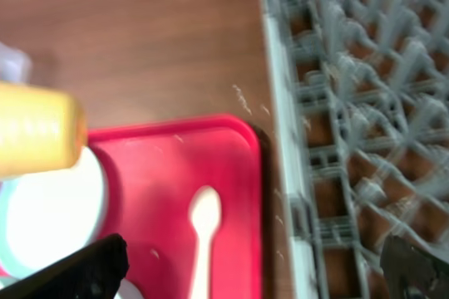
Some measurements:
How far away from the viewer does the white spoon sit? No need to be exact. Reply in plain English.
The white spoon sits 0.31 m from the camera.
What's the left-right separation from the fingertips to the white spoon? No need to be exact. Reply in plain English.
The left/right gap between the gripper fingers and the white spoon measures 0.06 m to the left.
